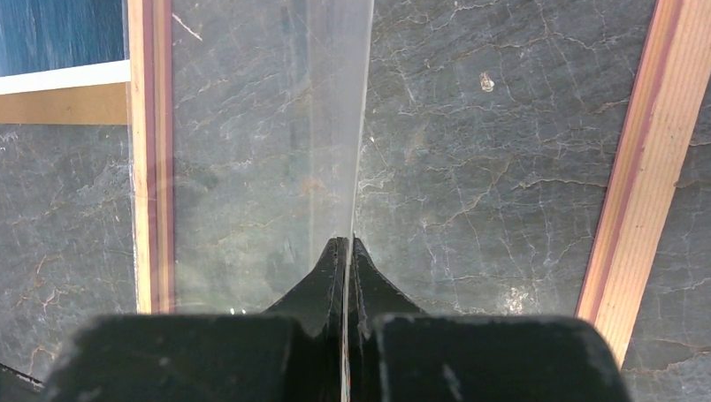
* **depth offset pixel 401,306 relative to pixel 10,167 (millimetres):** -326
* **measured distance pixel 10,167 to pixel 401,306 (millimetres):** 509
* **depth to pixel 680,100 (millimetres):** 169
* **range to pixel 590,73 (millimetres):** 184
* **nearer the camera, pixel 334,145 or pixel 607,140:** pixel 607,140
